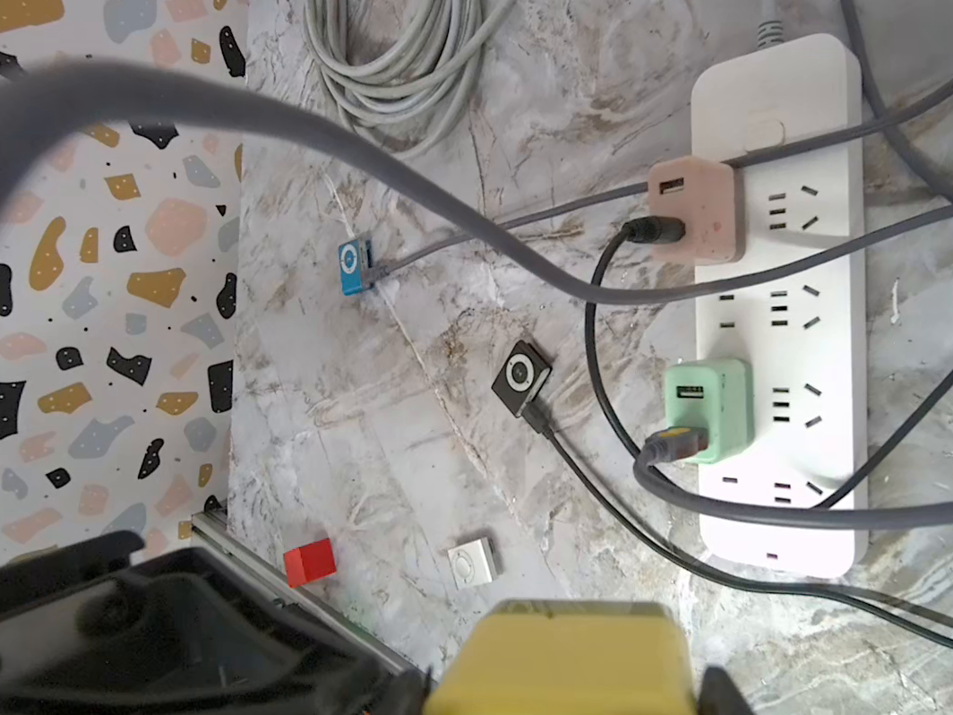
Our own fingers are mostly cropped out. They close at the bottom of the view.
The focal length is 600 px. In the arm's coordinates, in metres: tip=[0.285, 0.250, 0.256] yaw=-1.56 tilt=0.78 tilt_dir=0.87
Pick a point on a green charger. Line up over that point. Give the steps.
Green charger: pixel (709, 400)
Spot straight below the gripper: (566, 701)
Offset right in the picture ~ -0.049 m (measured parallel to the ground, though from here the point appears right of the landing spot)
Offset up in the picture ~ 0.038 m
Picture right, in the arm's axes = (cos(yaw), sin(yaw)) = (cos(-1.56), sin(-1.56)) = (0.011, -1.000)
Picture up, in the arm's axes = (-sin(yaw), cos(yaw)) = (1.000, 0.011)
Move = offset right * picture right + offset up * picture up = -0.049 * (0.011, -1.000) + 0.038 * (1.000, 0.011) = (0.037, 0.049) m
Target = tip + move = (0.285, 0.250) + (0.037, 0.049) = (0.322, 0.299) m
Distance to move = sqrt(0.037**2 + 0.049**2) = 0.061 m
Lined up to begin with (within 0.02 m)? 0.061 >= 0.02, so no
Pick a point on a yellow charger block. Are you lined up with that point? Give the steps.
Yellow charger block: pixel (566, 673)
Spot straight below the gripper: (566, 701)
Offset right in the picture ~ 0.006 m
Offset up in the picture ~ 0.010 m
Picture right, in the arm's axes = (cos(yaw), sin(yaw)) = (cos(-1.56), sin(-1.56)) = (0.011, -1.000)
Picture up, in the arm's axes = (-sin(yaw), cos(yaw)) = (1.000, 0.011)
Move = offset right * picture right + offset up * picture up = 0.006 * (0.011, -1.000) + 0.010 * (1.000, 0.011) = (0.010, -0.006) m
Target = tip + move = (0.285, 0.250) + (0.010, -0.006) = (0.295, 0.244) m
Distance to move = sqrt(0.010**2 + (-0.006)**2) = 0.012 m
Lined up (within 0.02 m)? 0.012 < 0.02, so yes
